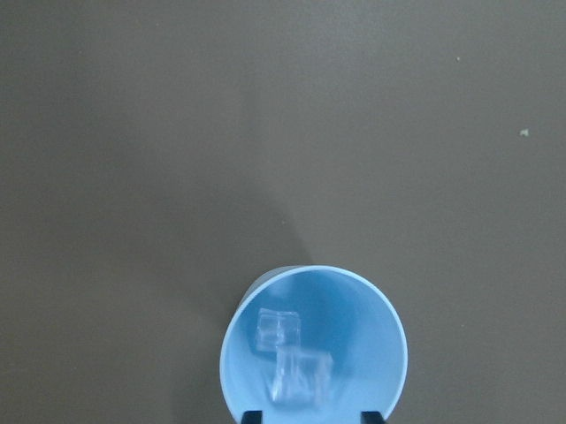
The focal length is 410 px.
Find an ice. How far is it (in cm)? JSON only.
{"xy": [278, 330], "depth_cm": 23.6}
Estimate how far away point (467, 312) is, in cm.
25.9
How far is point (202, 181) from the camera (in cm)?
23.8
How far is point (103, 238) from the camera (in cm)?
23.1
